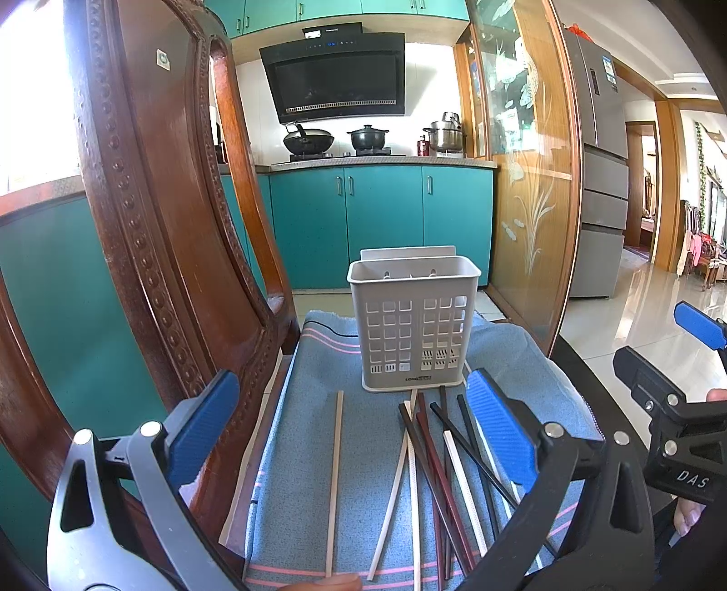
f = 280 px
Point to the blue cloth, then give the depth in cm.
<363, 432>, 28.8 cm
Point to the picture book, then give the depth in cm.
I'd need a view that shows the picture book, and this one doesn't.
